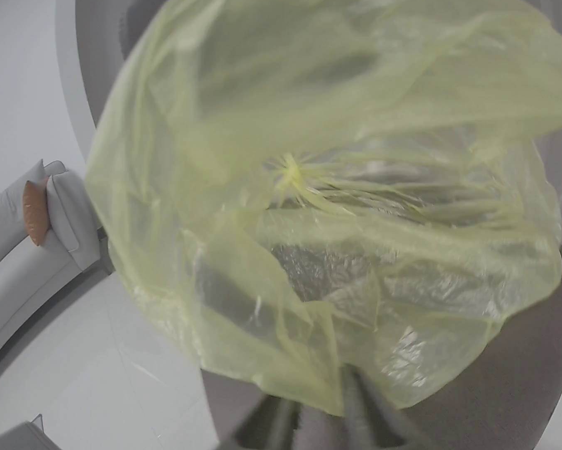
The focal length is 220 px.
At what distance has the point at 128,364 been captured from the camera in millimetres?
604

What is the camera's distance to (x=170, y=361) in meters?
0.600

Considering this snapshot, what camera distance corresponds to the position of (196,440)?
37.8 cm

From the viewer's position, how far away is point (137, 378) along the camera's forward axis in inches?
21.78

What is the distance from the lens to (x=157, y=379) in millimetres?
546

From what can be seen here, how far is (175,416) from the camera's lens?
1.443 ft

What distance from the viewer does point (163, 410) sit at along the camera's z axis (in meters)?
0.458

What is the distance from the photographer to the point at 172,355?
24.32 inches
